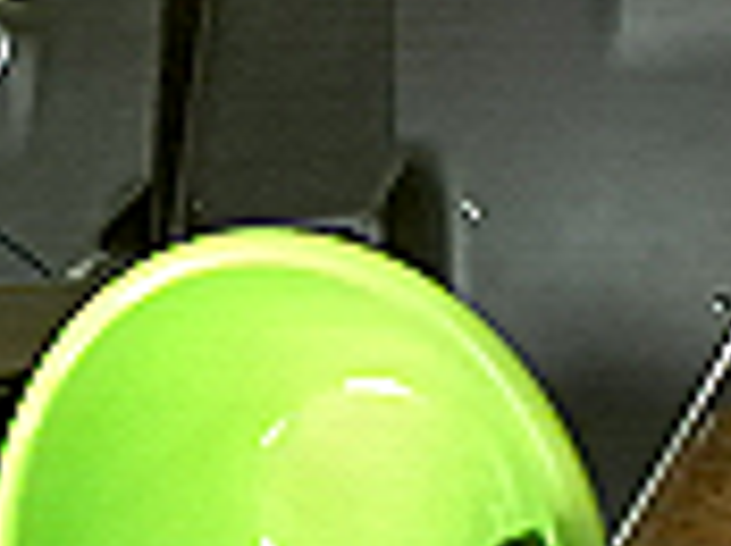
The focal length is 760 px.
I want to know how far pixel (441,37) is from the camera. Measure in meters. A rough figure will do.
around 0.46 meters
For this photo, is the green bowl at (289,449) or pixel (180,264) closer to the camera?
pixel (180,264)
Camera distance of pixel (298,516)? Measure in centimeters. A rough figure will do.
around 18 centimeters
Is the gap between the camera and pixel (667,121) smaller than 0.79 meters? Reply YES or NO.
YES
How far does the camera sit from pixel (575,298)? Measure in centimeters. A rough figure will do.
around 40 centimeters
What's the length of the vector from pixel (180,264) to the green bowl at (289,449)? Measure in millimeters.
around 56 millimeters
